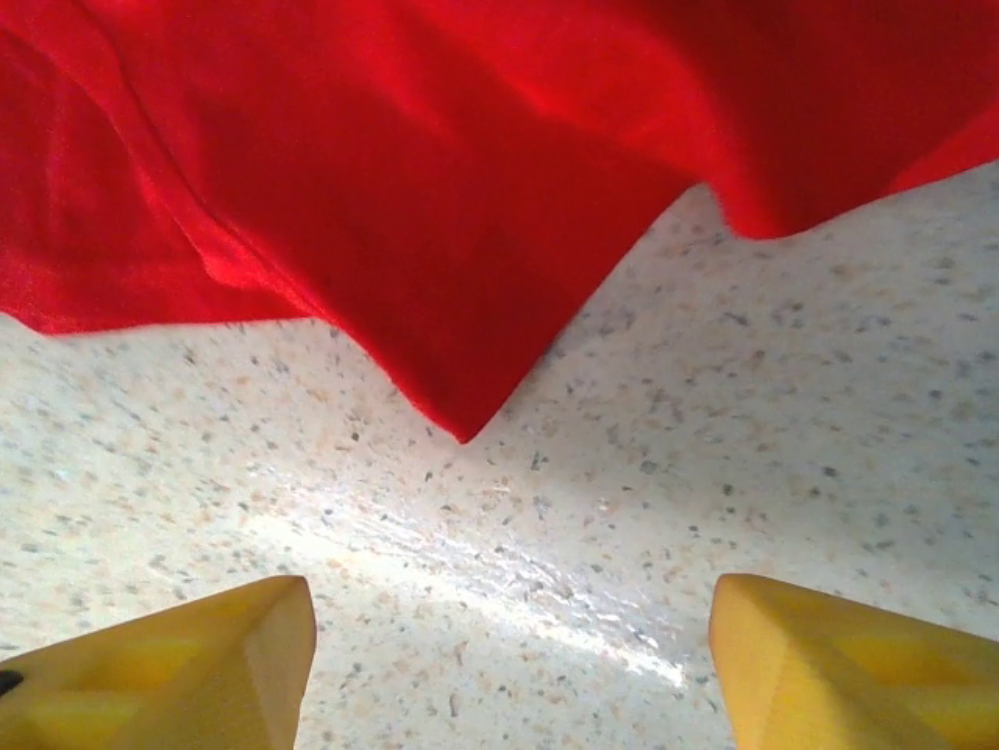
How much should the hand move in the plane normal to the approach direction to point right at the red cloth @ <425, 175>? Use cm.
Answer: left 1.8; up 5.4
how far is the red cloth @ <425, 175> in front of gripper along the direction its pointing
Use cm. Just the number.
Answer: 6.7
